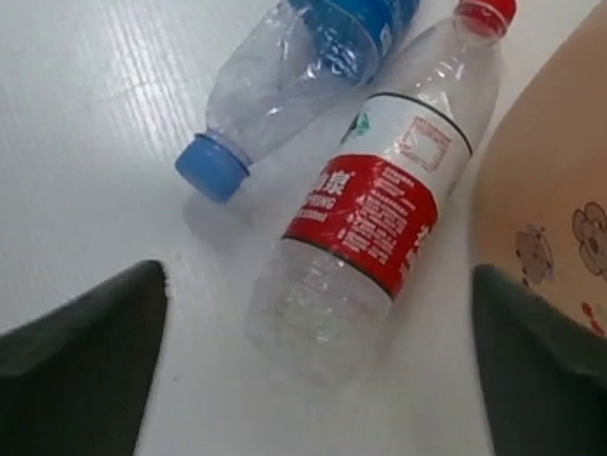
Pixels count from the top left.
Prompt: Measure the sideways offset of the red label @ (x=378, y=206) from the jaws. Report lengths in cm.
Response: 2.1 cm right.

Prompt: How far would my fingertips travel in a straight line to get to the blue label @ (x=331, y=7)? Report lengths in cm.
Response: Approximately 22.7 cm.

Prompt: How far ahead of your fingertips is the red label @ (x=378, y=206), counting only the way the gripper faces? Report lengths in cm.
Response: Approximately 11.6 cm.

